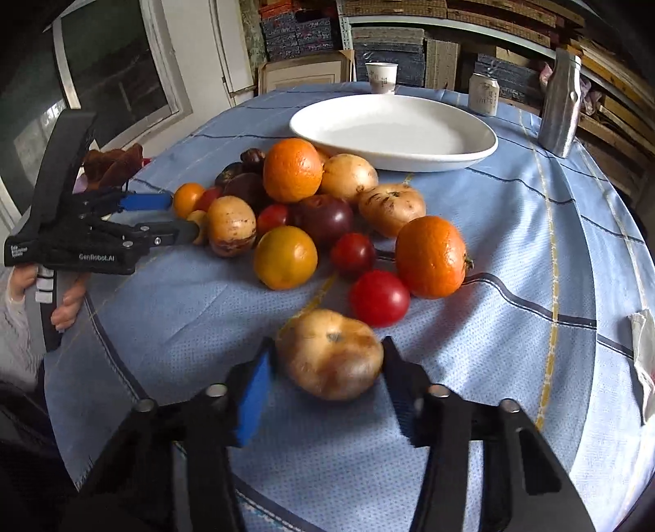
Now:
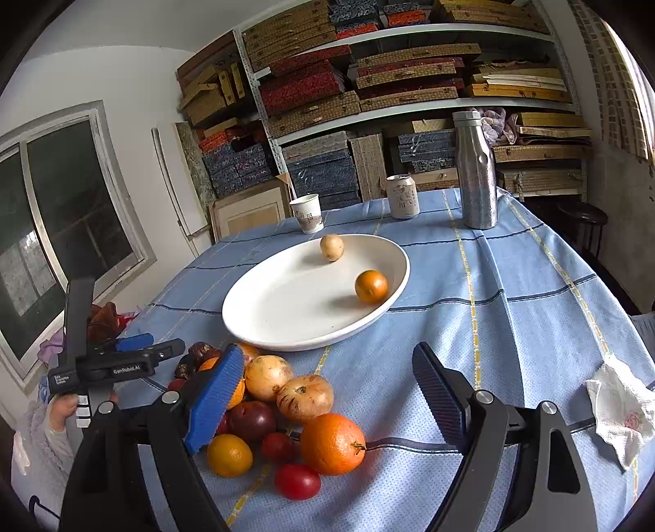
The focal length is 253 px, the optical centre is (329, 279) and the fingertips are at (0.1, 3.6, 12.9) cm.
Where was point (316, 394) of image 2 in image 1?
[413, 201]
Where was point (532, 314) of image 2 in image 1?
[594, 234]
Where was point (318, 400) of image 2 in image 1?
[415, 207]
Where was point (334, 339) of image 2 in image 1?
[420, 164]
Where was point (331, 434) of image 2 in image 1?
[445, 236]
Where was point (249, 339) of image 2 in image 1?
[325, 142]
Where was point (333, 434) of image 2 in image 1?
[446, 236]
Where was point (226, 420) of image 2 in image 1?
[286, 218]
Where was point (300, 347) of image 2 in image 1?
[382, 163]
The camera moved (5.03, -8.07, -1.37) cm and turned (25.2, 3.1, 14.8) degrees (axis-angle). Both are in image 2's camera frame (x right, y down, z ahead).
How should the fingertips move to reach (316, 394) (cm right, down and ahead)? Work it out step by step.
In image 1: (413, 201)
Lens distortion: too large to triangulate
Depth ≈ 18.1 cm
Right of the camera ≈ -1.0 cm
Down from the camera ≈ 8.9 cm
From the fingertips = (right, down, depth) - fingertips = (-1.0, 8.9, 18.1) - (0.1, 3.6, 12.9) = (-1.1, 5.3, 5.2) cm
Between the fingers? no
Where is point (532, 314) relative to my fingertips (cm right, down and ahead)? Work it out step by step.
In image 1: (594, 234)
Lens distortion: too large to triangulate
Depth ≈ 19.9 cm
Right of the camera ≈ 21.3 cm
Down from the camera ≈ 3.7 cm
From the fingertips = (right, down, depth) - fingertips = (21.3, 3.7, 19.9) - (0.1, 3.6, 12.9) = (21.2, 0.1, 7.0) cm
Between the fingers? no
